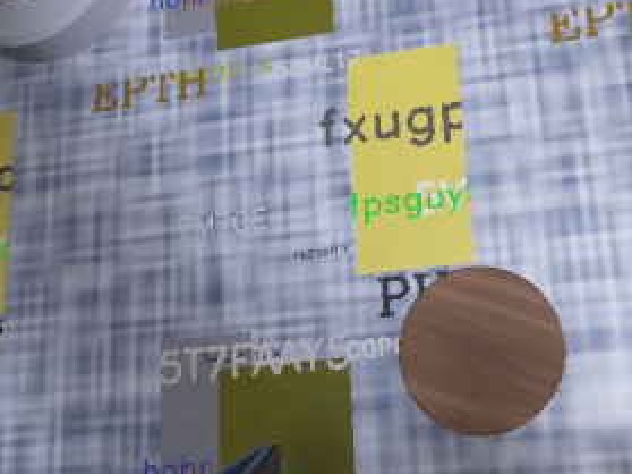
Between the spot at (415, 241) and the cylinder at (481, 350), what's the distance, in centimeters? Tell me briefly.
Best guess: 6.8 centimeters.

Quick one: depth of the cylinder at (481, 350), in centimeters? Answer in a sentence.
That's 21.8 centimeters.

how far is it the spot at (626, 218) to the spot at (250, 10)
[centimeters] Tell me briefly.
~18.8 centimeters

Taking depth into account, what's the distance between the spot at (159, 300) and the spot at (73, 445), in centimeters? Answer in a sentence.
The distance is about 6.7 centimeters.

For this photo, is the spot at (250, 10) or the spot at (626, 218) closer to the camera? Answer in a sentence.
The spot at (626, 218) is closer to the camera.

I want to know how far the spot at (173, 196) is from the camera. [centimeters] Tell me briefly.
31.7 centimeters, roughly.

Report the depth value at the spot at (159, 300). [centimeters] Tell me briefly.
30.9 centimeters from the camera.

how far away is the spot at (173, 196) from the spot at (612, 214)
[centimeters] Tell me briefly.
About 18.4 centimeters.

